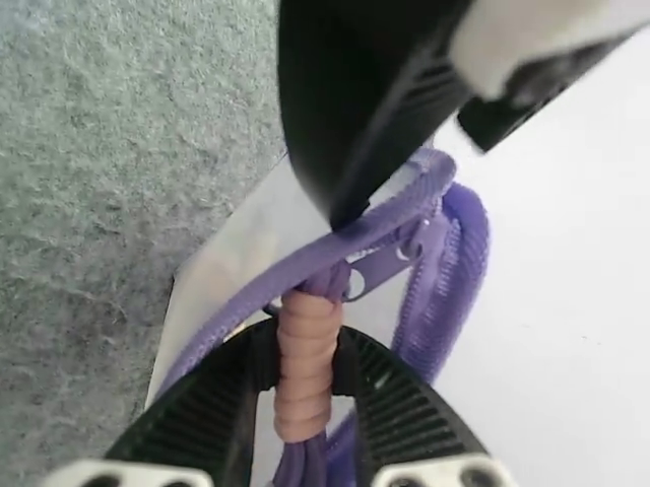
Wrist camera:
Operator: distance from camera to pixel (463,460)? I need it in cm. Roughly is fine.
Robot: 8cm
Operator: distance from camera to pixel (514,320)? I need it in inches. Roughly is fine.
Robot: 16in
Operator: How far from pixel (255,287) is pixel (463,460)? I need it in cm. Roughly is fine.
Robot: 6cm
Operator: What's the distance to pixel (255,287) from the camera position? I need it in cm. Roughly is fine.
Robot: 11cm
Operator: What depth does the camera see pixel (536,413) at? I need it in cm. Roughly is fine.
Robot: 38cm
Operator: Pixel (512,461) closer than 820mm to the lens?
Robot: Yes
